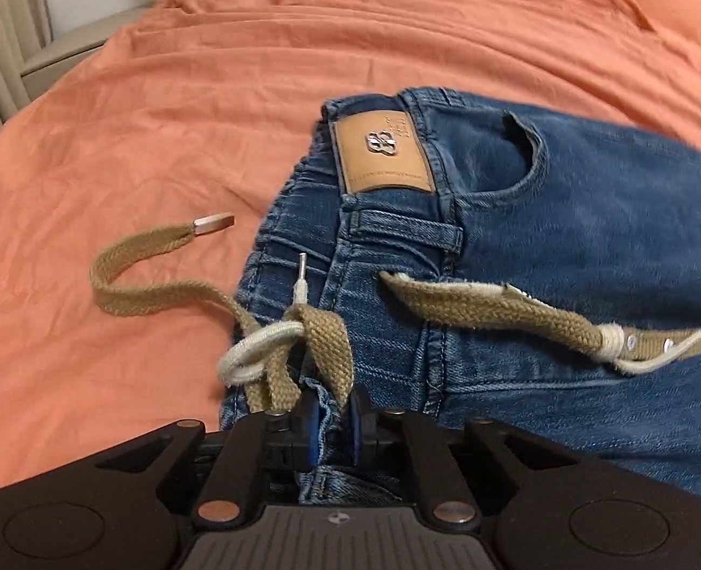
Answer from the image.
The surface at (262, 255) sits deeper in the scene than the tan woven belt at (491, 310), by 2.9 cm.
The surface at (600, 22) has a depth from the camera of 50.6 cm.
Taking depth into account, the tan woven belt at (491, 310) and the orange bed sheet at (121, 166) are 23.3 cm apart.
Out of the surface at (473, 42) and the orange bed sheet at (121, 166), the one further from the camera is the surface at (473, 42).
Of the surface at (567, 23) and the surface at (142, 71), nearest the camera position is the surface at (142, 71).
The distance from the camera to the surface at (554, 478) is 6.3 cm.
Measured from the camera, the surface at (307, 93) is 26.5 cm away.
